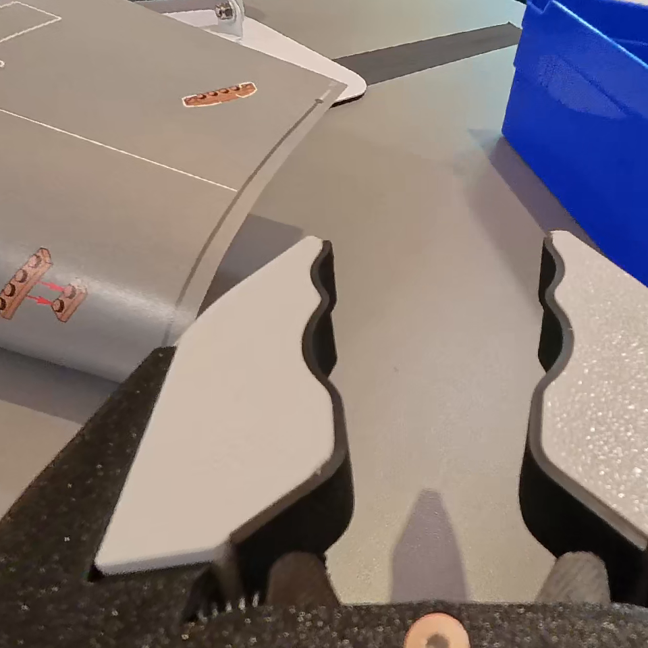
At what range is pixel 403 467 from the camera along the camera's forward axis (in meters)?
0.193

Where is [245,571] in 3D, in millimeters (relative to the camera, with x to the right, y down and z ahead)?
(-8, 29, 71)

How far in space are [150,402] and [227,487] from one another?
0.072 feet

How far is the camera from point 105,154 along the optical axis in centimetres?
17.9

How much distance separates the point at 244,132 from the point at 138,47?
6.1cm

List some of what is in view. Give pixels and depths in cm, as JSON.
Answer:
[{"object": "grey tabletop", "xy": [411, 192], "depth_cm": 31.4}, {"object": "open booklet", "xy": [25, 165], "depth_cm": 17.6}]

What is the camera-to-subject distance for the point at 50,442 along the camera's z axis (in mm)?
185

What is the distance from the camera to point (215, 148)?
186 millimetres

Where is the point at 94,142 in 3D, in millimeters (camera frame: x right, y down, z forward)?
(-66, -57, 181)

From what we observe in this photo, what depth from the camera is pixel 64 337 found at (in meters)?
0.173

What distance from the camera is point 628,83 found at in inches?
9.42

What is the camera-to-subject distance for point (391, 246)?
10.90 inches

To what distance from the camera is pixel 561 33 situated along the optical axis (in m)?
0.283
